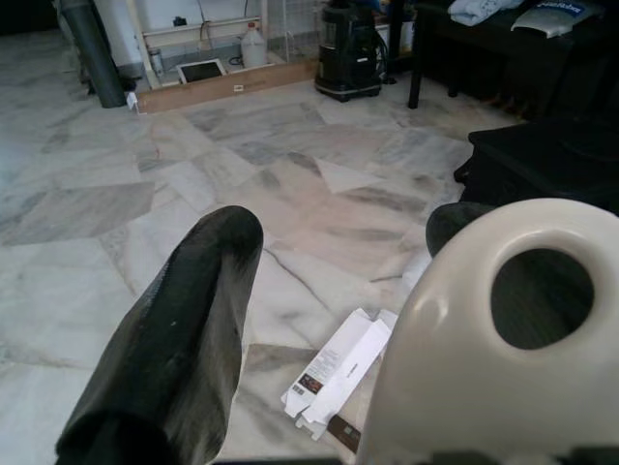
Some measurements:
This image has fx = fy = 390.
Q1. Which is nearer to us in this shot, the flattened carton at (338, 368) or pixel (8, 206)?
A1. The flattened carton at (338, 368).

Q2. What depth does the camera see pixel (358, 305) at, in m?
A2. 1.005 metres.

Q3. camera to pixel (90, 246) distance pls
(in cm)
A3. 120.4 centimetres.

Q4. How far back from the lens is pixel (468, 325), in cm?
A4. 6.1 centimetres.

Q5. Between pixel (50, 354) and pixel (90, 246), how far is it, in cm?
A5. 37.8 centimetres.

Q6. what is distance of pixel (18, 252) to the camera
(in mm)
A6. 1192 millimetres.

